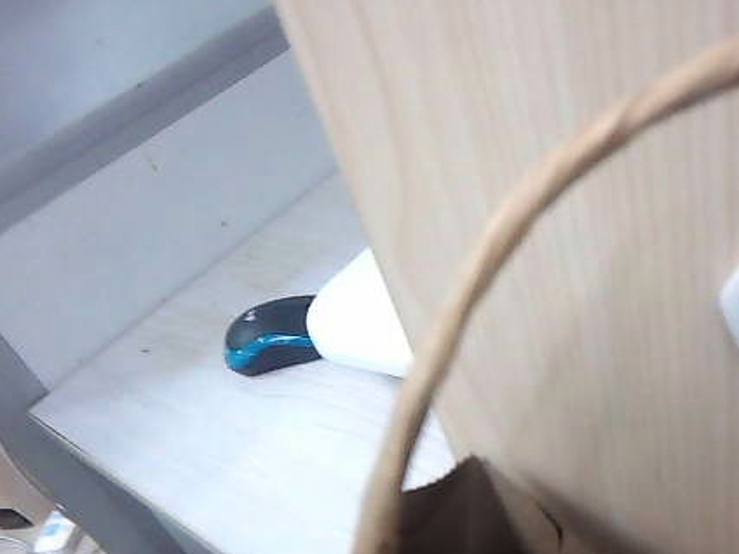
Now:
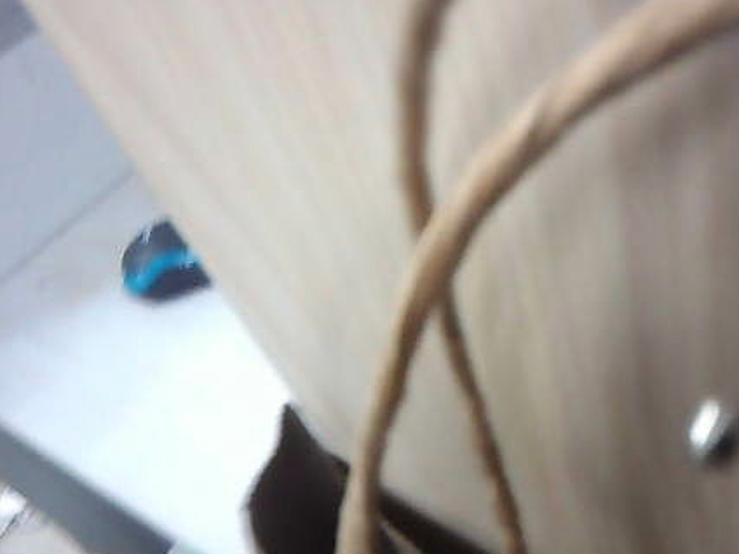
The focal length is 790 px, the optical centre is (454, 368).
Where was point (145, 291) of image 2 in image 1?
[246, 366]
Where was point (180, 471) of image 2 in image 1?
[274, 530]
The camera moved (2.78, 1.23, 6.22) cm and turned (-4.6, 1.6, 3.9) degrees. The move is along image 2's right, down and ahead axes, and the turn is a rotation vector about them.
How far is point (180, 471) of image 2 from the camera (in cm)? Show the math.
In image 1: (274, 530)
Lens distortion: small
Corrected for the turn = (274, 530) rotated by (4.6, -1.6, -3.9) degrees = (263, 478)
Shift in x = 263 − 180 = 83 px
Pixels from centre = 263 − 454 = -191 px
Depth = (focal length × move right − pixels from centre × move ahead) / shift = (790 × 2.78 − (-191) × 6.22) / 83 = (2196.2 − (-1188.02)) / 83 = 3384.22 / 83 = 40.8 cm
